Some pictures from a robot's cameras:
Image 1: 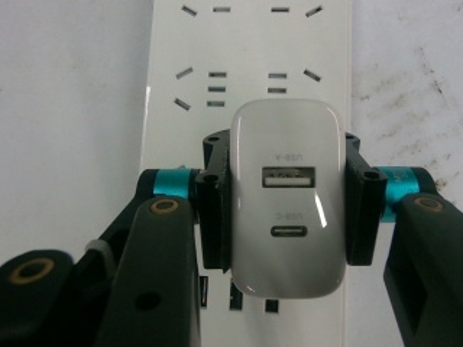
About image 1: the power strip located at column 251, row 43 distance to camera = 13.3 centimeters
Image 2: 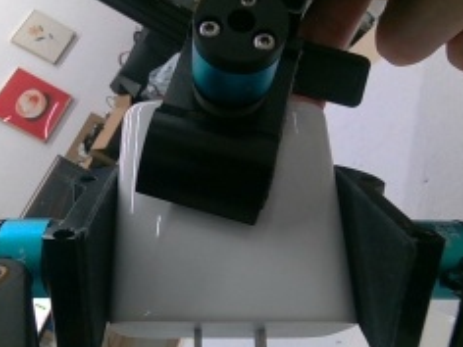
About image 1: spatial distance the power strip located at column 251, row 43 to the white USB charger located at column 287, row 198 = 7.5 centimeters
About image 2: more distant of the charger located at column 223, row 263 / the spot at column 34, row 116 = The spot at column 34, row 116
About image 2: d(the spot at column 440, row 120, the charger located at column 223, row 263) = 24.9 centimeters
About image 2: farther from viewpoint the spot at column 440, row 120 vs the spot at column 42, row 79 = The spot at column 42, row 79
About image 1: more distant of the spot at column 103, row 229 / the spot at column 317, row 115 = The spot at column 103, row 229
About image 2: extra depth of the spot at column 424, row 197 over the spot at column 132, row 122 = 16.0 centimeters
